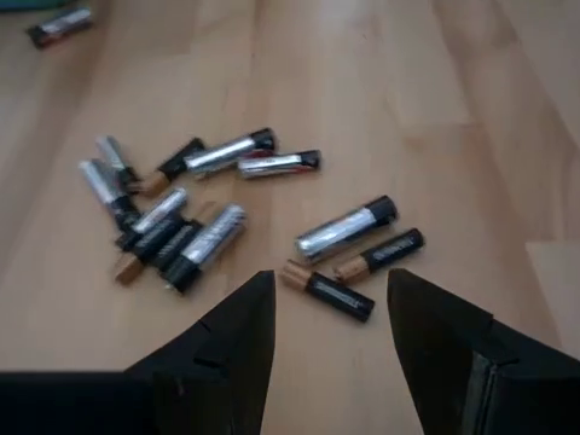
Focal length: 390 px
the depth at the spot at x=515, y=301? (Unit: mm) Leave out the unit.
166
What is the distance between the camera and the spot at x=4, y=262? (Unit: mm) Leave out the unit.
193
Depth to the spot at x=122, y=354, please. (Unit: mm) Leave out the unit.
164
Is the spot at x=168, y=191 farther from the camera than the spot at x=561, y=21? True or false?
false
